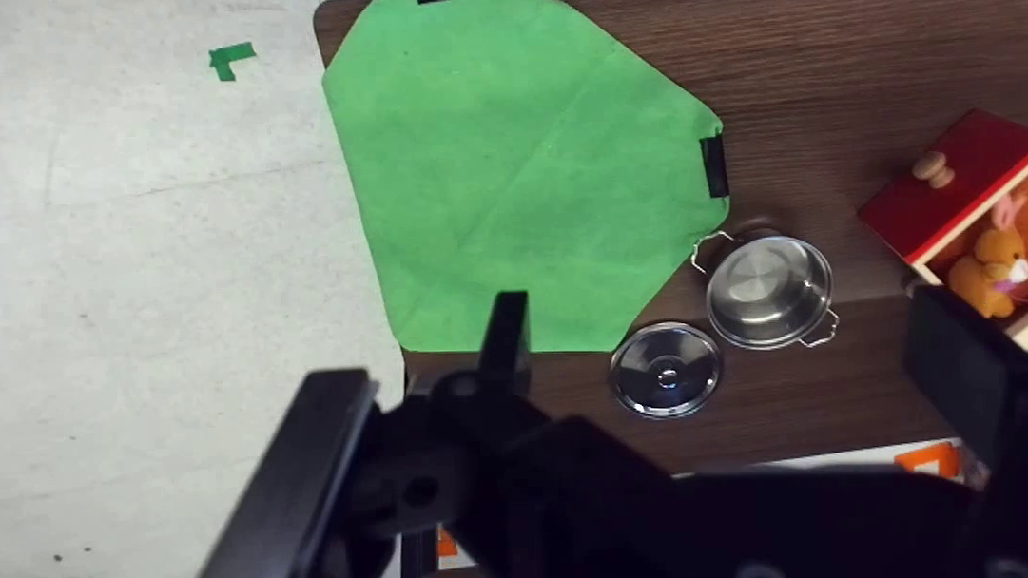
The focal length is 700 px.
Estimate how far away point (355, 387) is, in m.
0.11
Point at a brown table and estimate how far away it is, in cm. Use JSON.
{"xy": [880, 18], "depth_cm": 46.9}
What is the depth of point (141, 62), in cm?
110.1
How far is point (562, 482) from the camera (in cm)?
8.5
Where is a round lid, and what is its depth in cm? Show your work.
Location: (667, 372)
Edges: (610, 370), (722, 370)
Size in the image = 722 − 610 = 112 px
Real size ≈ 9.3 cm
Depth = focal length × real size ÷ size in the image = 700 × 9.3 ÷ 112 = 58.1 cm
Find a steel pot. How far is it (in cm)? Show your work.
Location: (767, 291)
Edges: (707, 291), (832, 286)
Size in the image = √((832 − 707)² + (291 − 286)²) = 125 px
Real size ≈ 9.4 cm
Depth = focal length × real size ÷ size in the image = 700 × 9.4 ÷ 125 = 52.6 cm
